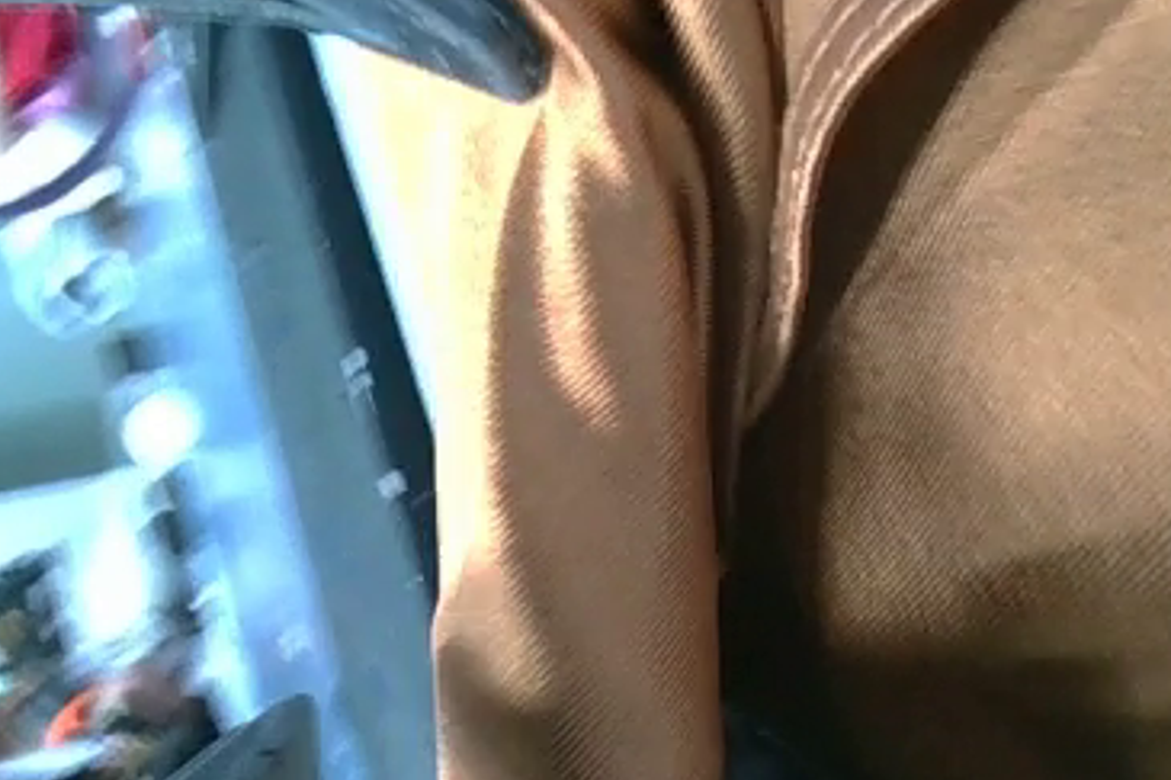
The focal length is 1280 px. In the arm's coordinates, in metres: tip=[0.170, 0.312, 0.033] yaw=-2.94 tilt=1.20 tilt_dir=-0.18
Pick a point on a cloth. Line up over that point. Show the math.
Cloth: pixel (983, 280)
Where the gripper would land: (718, 651)
Offset right in the picture ≈ 0.033 m
Offset up in the picture ≈ 0.058 m
Picture right, in the arm's axes = (cos(yaw), sin(yaw)) = (cos(-2.94), sin(-2.94)) = (-0.980, -0.200)
Picture up, in the arm's axes = (-sin(yaw), cos(yaw)) = (0.200, -0.980)
Move = offset right × picture right + offset up × picture up = 0.033 × (-0.980, -0.200) + 0.058 × (0.200, -0.980) = (-0.021, -0.063) m
Goal = tip + move = (0.170, 0.312) + (-0.021, -0.063) = (0.149, 0.249) m
Length of the move = √((-0.021)² + (-0.063)²) = 0.066 m
Already lined up (within 0.02 m)? 0.066 ≥ 0.02, so no
